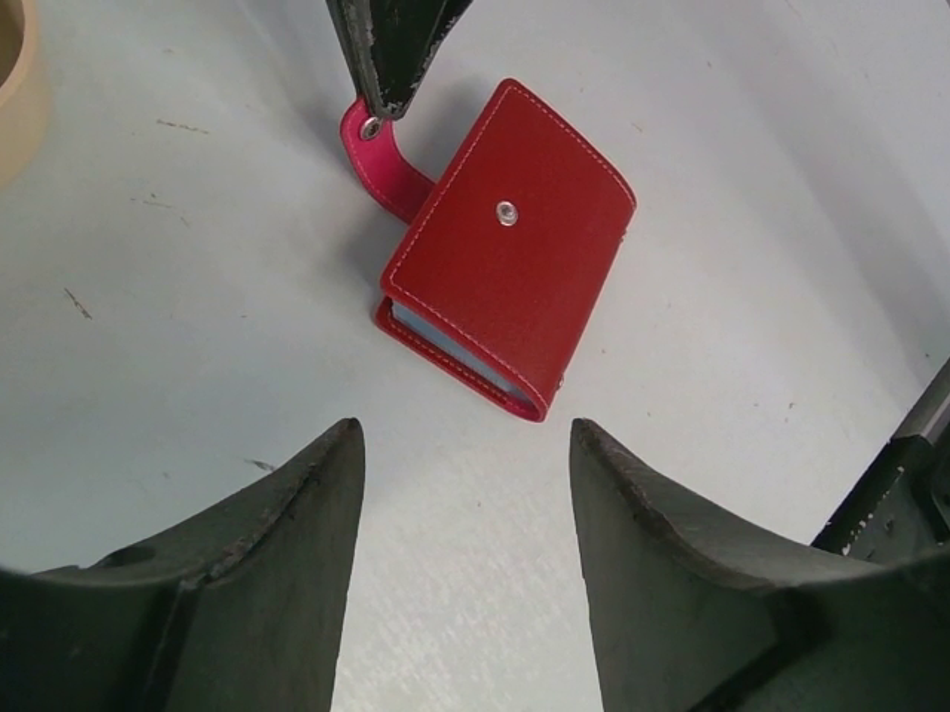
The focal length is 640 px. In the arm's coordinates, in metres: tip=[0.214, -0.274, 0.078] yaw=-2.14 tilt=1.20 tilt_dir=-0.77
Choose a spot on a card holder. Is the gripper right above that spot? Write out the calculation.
Card holder: pixel (498, 270)
Where the gripper would land: (370, 463)
Gap right in the image: about 0.033 m
Gap up in the image: about 0.064 m
Image right, in the arm's axes = (cos(yaw), sin(yaw)) = (cos(-2.14), sin(-2.14)) = (-0.539, -0.842)
Image up, in the arm's axes = (-sin(yaw), cos(yaw)) = (0.842, -0.539)
Move = gap right * image right + gap up * image up = 0.033 * (-0.539, -0.842) + 0.064 * (0.842, -0.539) = (0.036, -0.062) m
Goal = tip + move = (0.214, -0.274) + (0.036, -0.062) = (0.250, -0.336) m
Length of the move = sqrt(0.036^2 + (-0.062)^2) = 0.072 m
Lined up (within 0.02 m)? 0.072 >= 0.02, so no
